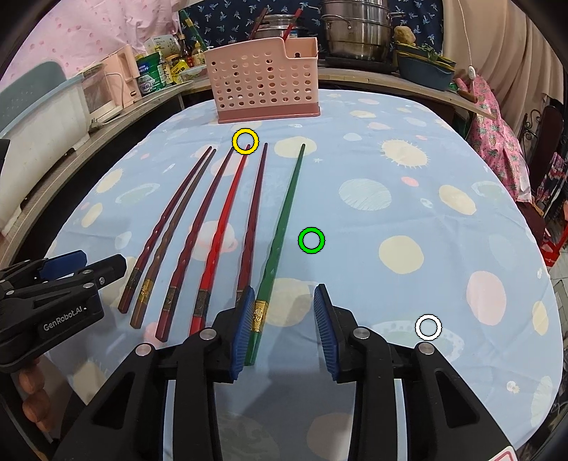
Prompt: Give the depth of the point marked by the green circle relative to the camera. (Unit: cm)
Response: The distance between the lens and the point marked by the green circle is 16.1 cm.

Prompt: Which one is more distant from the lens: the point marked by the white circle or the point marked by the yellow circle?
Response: In terms of distance to the camera, between the point marked by the white circle and the point marked by the yellow circle the larger belongs to the point marked by the yellow circle.

